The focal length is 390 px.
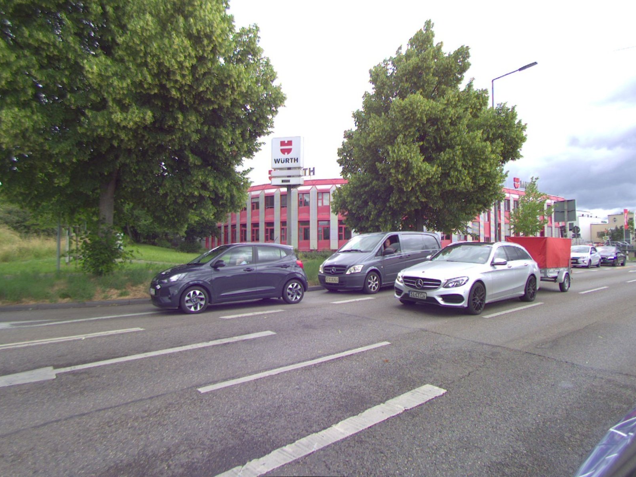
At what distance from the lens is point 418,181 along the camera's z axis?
56.0 feet

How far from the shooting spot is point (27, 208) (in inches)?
448

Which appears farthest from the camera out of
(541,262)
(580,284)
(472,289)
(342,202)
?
(342,202)

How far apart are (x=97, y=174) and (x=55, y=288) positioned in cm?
334

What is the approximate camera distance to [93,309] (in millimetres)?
8981

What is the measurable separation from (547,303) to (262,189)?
120 feet

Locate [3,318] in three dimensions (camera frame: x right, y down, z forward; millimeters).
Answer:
(-6440, 1566, 7892)

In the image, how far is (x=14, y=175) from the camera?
1087cm

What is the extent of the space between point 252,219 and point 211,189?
32.8m

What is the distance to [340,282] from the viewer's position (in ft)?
38.2

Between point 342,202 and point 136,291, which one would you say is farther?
point 342,202

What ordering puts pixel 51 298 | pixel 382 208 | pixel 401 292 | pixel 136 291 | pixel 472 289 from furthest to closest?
1. pixel 382 208
2. pixel 136 291
3. pixel 51 298
4. pixel 401 292
5. pixel 472 289

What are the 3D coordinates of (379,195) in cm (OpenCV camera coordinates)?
(299, -201, 1927)

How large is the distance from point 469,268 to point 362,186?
11362 millimetres

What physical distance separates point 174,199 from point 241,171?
232 centimetres

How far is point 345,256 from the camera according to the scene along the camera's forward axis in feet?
38.9

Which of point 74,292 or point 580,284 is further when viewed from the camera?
point 580,284

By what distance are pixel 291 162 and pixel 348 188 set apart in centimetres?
810

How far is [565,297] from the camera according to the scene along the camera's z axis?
1049 centimetres

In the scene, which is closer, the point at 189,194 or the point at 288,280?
the point at 288,280

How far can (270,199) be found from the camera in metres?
42.8

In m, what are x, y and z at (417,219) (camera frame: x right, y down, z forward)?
(5.24, -0.95, 20.94)

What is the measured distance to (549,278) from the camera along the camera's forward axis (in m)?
12.5
